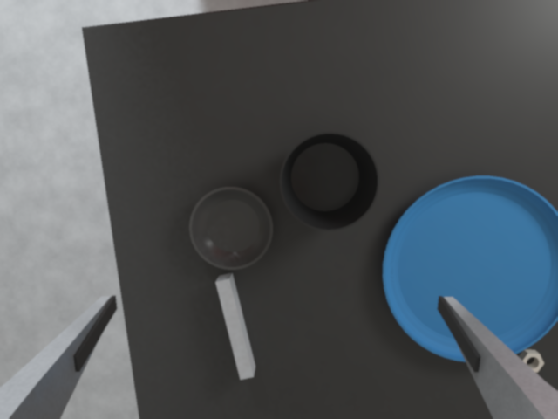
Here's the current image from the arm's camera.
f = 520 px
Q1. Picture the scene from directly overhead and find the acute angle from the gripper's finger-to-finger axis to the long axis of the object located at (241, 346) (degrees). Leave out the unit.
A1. 77

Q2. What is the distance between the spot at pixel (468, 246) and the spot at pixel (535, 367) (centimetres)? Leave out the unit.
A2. 13.9

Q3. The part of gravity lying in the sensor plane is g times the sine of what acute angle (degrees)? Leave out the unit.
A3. 7

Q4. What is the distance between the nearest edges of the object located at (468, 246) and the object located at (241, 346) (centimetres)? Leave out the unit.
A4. 14.3

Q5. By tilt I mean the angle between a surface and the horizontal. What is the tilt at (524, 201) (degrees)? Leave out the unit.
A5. 26

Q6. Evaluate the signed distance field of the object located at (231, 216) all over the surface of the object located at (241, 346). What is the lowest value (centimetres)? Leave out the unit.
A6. 0.8

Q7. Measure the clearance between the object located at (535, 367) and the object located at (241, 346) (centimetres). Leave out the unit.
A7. 26.5

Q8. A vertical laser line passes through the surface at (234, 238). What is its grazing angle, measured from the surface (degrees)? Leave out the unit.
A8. 90

